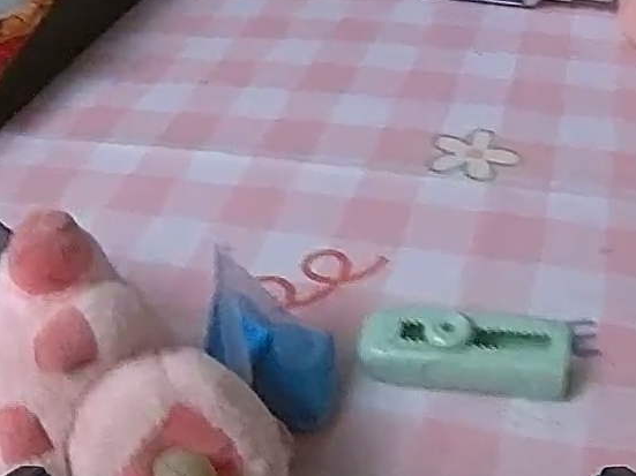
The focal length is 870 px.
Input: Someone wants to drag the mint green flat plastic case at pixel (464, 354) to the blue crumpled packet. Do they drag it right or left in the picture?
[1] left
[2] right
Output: 1
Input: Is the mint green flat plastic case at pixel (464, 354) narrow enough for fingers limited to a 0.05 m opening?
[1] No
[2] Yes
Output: 2
